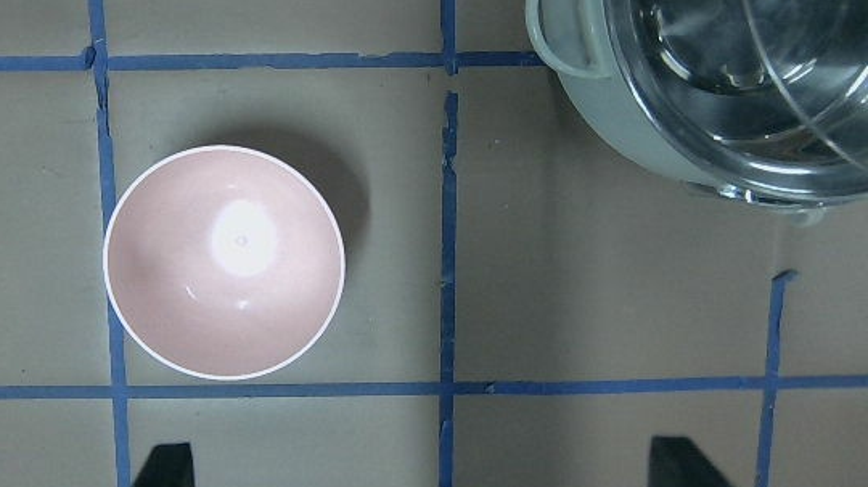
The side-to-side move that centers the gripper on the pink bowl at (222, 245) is 110 millimeters left.
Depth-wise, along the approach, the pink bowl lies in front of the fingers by 363 millimeters.
